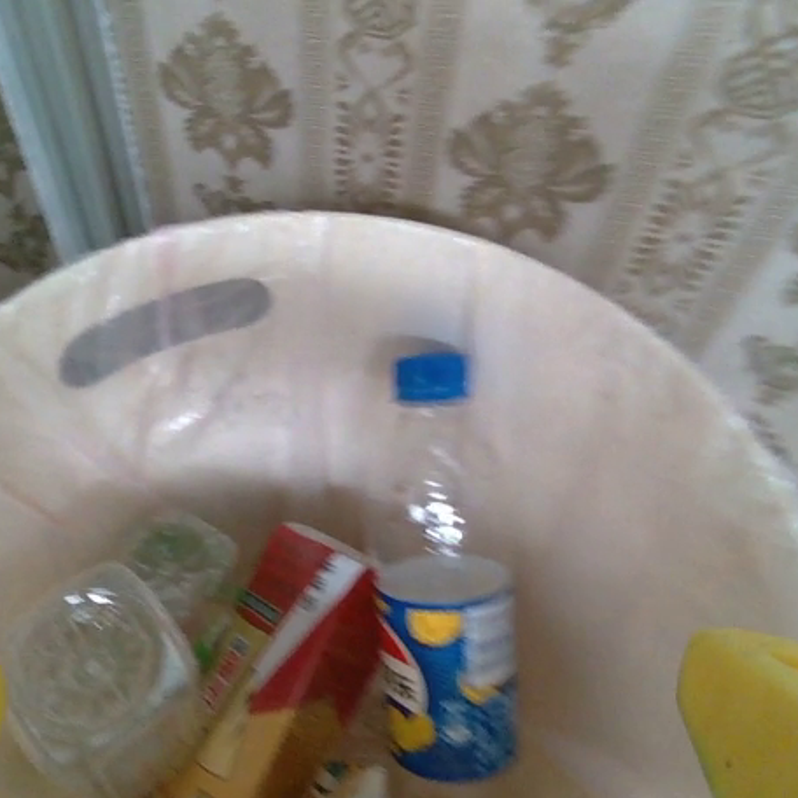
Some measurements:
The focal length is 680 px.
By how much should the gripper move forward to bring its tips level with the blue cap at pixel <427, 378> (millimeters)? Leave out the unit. 184
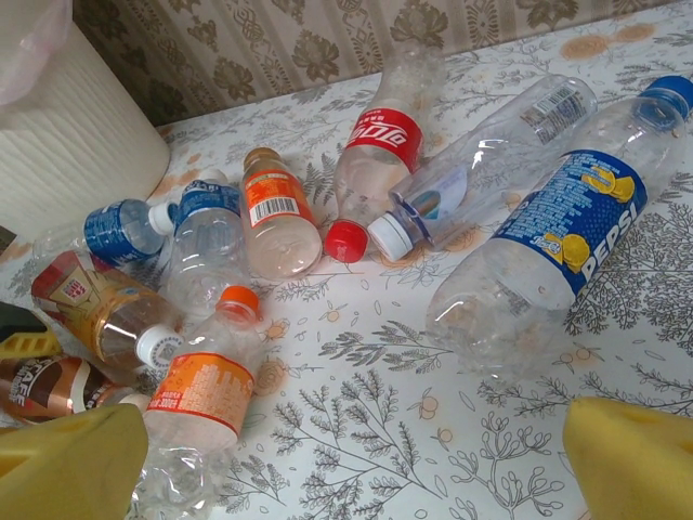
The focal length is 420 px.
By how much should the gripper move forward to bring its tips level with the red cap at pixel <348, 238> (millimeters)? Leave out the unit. 209
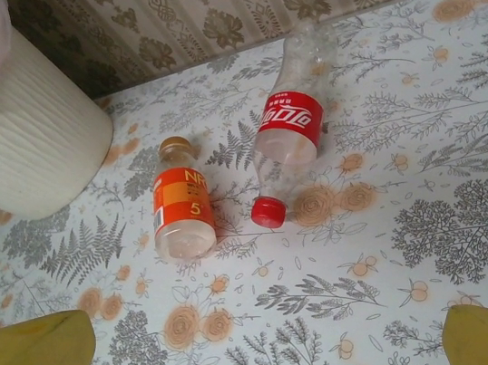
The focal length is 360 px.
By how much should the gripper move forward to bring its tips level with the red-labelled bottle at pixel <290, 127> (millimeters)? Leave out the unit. 248
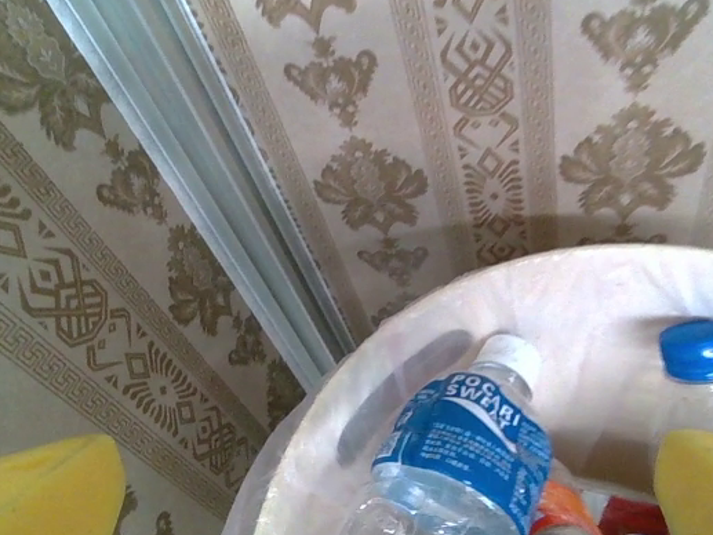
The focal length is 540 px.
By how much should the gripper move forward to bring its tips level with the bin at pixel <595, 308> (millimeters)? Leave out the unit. 154
